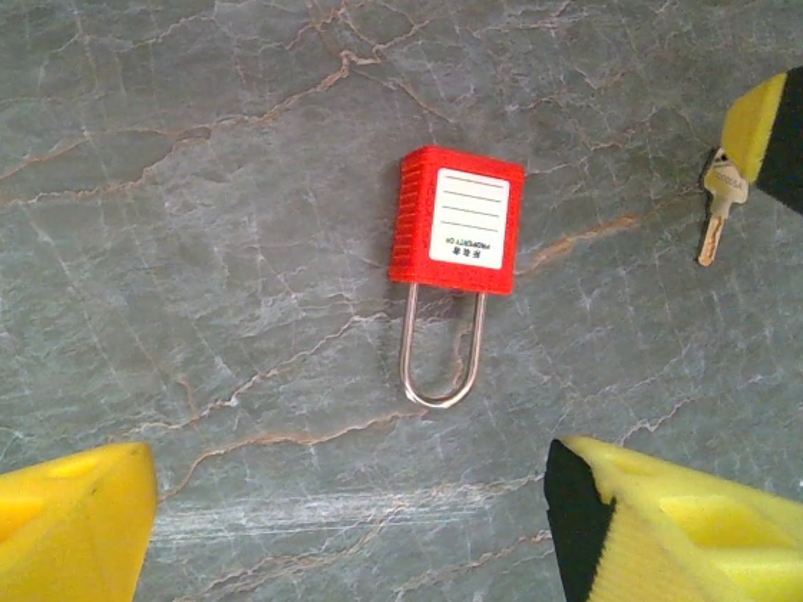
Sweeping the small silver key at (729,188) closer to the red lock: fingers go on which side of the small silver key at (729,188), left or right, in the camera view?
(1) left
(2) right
2
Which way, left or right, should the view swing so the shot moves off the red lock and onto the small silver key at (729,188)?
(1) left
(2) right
2
